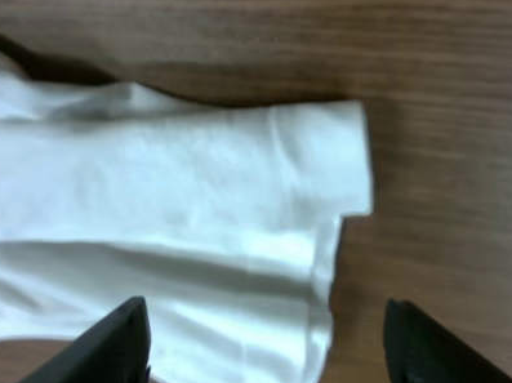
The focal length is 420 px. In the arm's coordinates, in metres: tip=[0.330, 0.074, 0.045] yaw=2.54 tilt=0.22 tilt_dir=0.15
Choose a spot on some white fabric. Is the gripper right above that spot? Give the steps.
White fabric: at (68, 197)
Where the gripper would land: (299, 203)
Gap right in the image ≈ -0.083 m
Gap up in the image ≈ -0.011 m
Image right, in the arm's axes = (cos(yaw), sin(yaw)) = (cos(2.54), sin(2.54)) = (-0.824, 0.566)
Image up, in the arm's axes = (-sin(yaw), cos(yaw)) = (-0.566, -0.824)
Move = gap right × image right + gap up × image up = -0.083 × (-0.824, 0.566) + (-0.011) × (-0.566, -0.824) = (0.075, -0.038) m
Goal = tip + move = (0.330, 0.074) + (0.075, -0.038) = (0.405, 0.036) m
Distance to move = √(0.075² + (-0.038)²) = 0.084 m
Lined up (within 0.02 m)? 0.084 ≥ 0.02, so no
